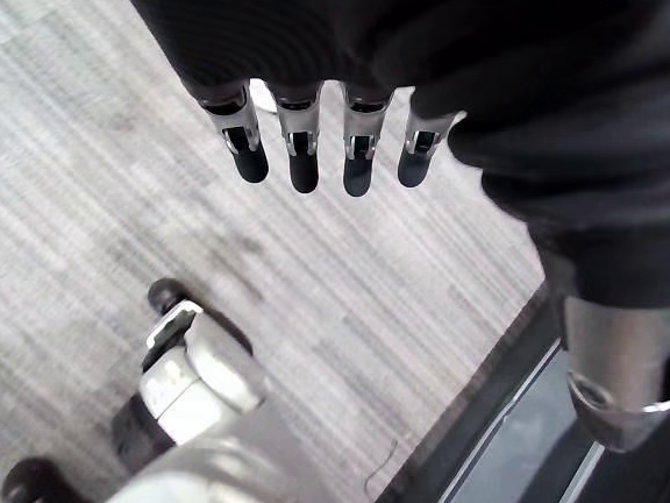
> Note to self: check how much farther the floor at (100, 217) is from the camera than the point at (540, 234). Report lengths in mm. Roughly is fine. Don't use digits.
Four hundred fifty-three millimetres.
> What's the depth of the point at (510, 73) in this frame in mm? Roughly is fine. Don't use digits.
Fifty-four millimetres.
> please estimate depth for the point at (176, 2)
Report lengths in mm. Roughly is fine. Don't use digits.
Sixty-seven millimetres.
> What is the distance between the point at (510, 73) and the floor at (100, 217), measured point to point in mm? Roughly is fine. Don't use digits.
Five hundred ninety-three millimetres.
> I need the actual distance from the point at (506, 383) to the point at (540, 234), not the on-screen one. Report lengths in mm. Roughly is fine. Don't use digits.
Five hundred eighty-three millimetres.
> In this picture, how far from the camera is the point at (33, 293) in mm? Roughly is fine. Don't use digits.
Four hundred ninety-three millimetres.
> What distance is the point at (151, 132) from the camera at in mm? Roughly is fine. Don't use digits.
Five hundred fifty-five millimetres.
